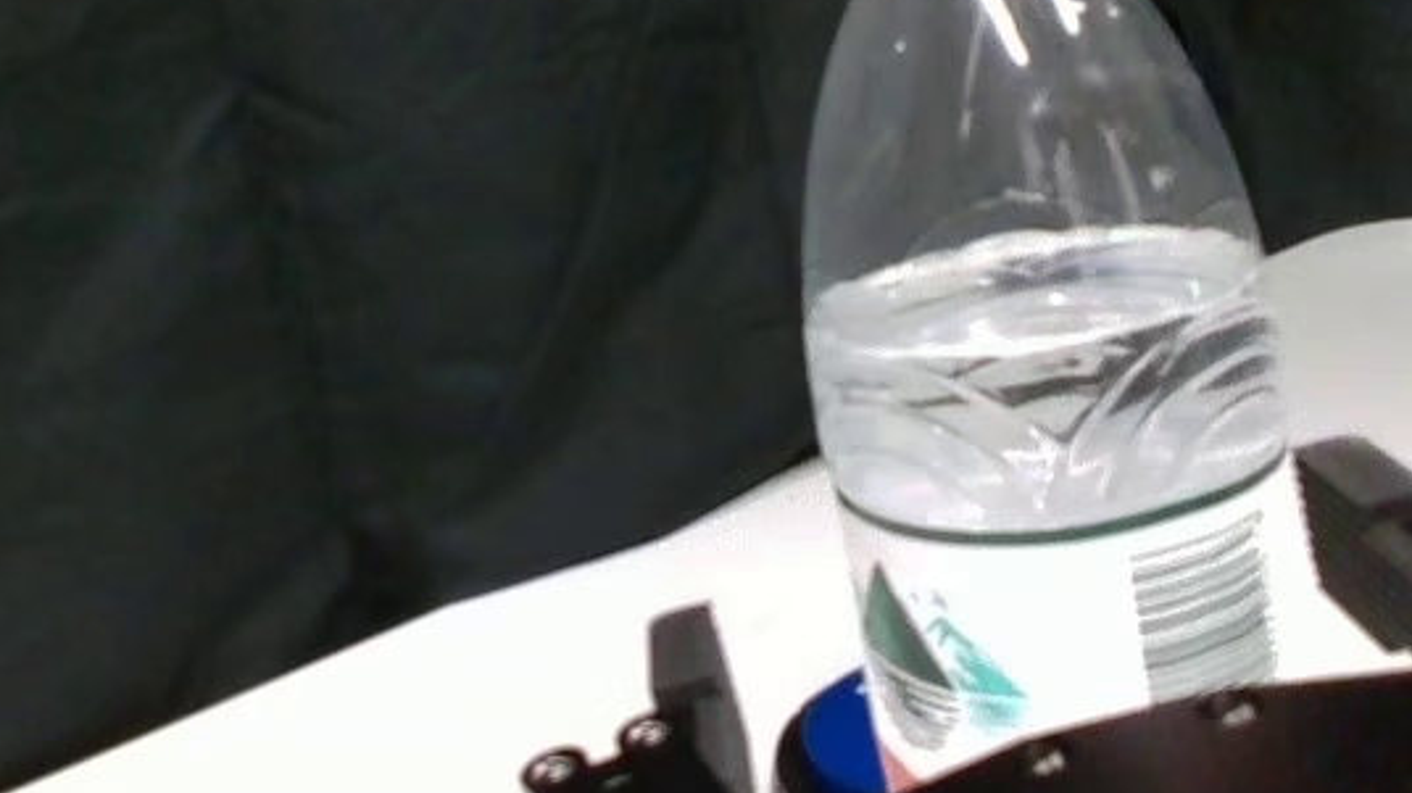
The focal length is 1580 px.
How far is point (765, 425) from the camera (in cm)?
59.4
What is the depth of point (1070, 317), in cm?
19.4
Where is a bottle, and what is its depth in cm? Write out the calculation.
Pixel: (1044, 335)
Edge pixels: (805, 283), (1248, 203)
Span in the image = √((1248 − 805)² + (283 − 203)²) = 450 px
True span ≈ 5.9 cm
Distance = focal length × true span / span in the image = 1580 × 5.9 / 450 = 20.7 cm
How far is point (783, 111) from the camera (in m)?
0.576
